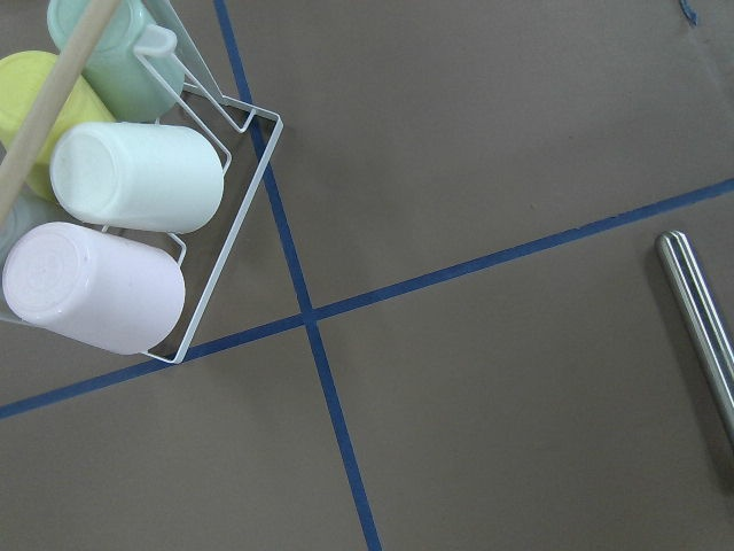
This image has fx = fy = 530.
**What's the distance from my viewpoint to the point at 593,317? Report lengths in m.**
0.427 m

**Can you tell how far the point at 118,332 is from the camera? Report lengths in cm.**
31.9 cm

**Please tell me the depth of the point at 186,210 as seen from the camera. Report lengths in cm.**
34.7 cm

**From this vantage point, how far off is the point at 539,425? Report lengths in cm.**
41.3 cm

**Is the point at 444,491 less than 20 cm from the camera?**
nope

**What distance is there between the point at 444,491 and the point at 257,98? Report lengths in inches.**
14.4 in

